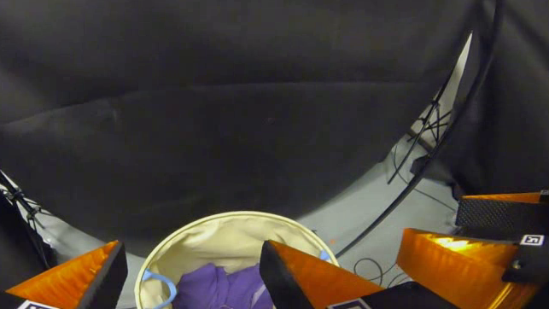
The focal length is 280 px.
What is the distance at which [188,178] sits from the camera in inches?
25.62

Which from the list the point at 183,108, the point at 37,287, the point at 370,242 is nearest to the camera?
the point at 37,287

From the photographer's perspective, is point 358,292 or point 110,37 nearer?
point 358,292

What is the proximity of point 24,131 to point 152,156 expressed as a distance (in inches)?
11.18

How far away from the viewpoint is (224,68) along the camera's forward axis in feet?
1.557

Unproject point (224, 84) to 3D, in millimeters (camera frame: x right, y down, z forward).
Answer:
(-91, -153, 500)

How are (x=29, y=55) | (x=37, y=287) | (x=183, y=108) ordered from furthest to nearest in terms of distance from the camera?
(x=183, y=108)
(x=29, y=55)
(x=37, y=287)

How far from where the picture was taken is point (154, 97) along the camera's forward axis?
45.0 cm

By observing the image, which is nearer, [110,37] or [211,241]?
[110,37]

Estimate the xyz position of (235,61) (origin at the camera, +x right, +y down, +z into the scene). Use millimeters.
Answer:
(-66, -193, 473)

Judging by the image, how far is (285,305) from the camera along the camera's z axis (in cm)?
11.3

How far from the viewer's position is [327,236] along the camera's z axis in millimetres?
1085

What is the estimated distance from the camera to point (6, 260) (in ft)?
1.153

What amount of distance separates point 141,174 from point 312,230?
76.3cm

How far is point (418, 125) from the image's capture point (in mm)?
1433

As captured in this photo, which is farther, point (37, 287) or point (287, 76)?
point (287, 76)

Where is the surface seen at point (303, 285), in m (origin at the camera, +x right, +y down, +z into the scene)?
(0.017, 0.065, 0.108)

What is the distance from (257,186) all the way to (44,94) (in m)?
0.613

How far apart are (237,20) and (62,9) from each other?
0.296m

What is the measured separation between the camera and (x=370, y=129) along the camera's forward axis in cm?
80.5

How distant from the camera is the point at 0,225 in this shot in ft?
1.178

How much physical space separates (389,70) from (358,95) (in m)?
0.115

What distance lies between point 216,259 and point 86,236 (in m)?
0.554
